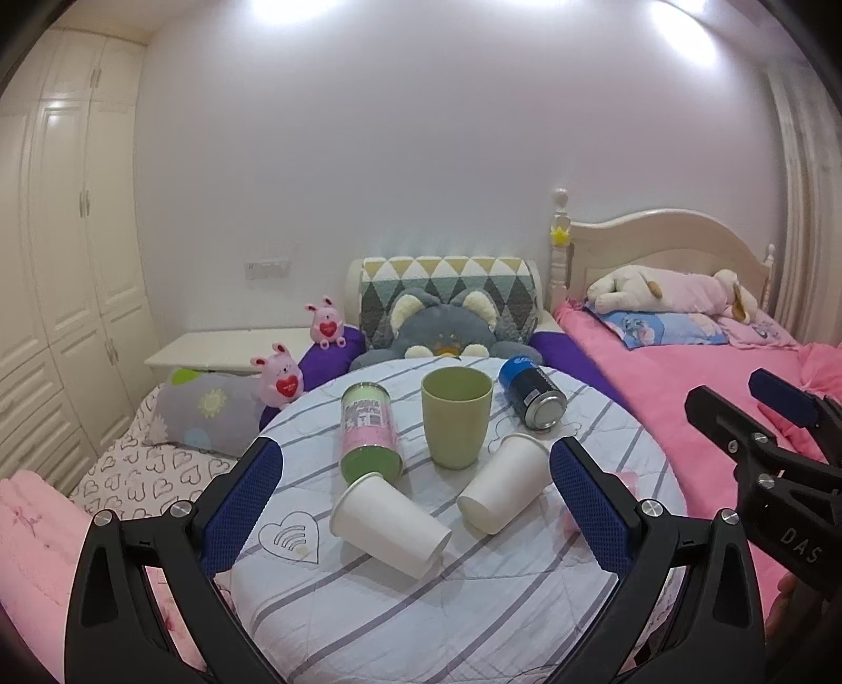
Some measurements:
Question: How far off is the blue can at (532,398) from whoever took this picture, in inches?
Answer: It's roughly 16in from the lens.

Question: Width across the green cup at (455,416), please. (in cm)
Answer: That'd be about 7cm.

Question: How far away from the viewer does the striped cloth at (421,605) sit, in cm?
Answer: The camera is 20cm from the striped cloth at (421,605).

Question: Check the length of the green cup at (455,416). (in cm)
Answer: About 12cm.

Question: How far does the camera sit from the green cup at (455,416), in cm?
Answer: Depth: 32cm.

